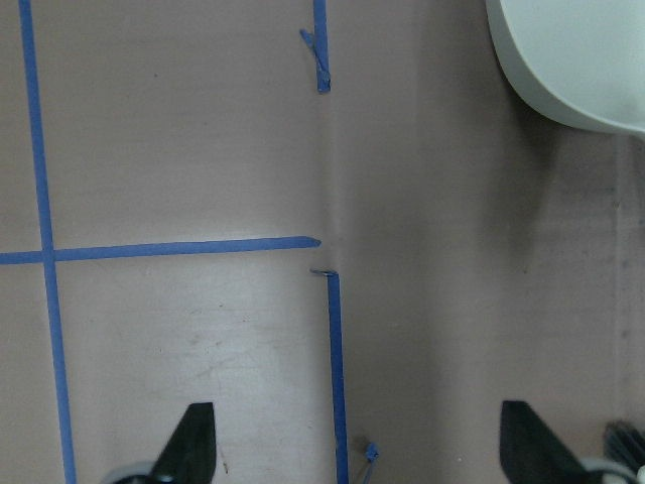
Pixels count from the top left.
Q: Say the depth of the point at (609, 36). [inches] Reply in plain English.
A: The point at (609, 36) is at a depth of 15 in.
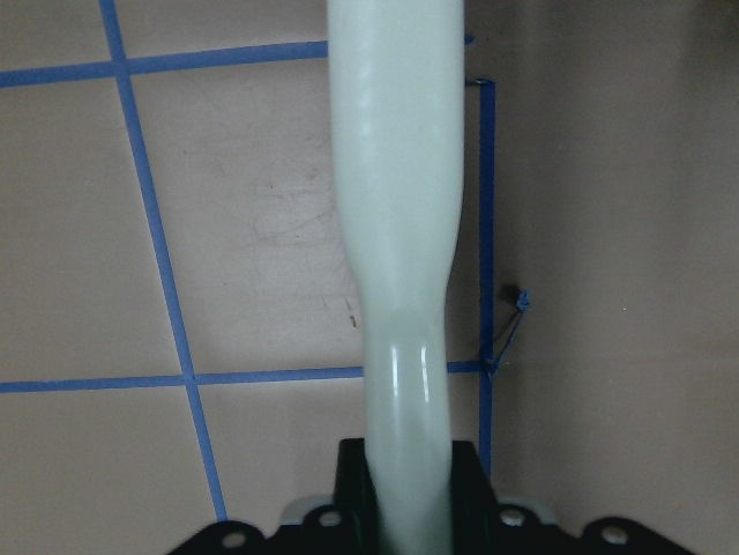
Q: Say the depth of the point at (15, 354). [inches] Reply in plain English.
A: The point at (15, 354) is at a depth of 17 in.
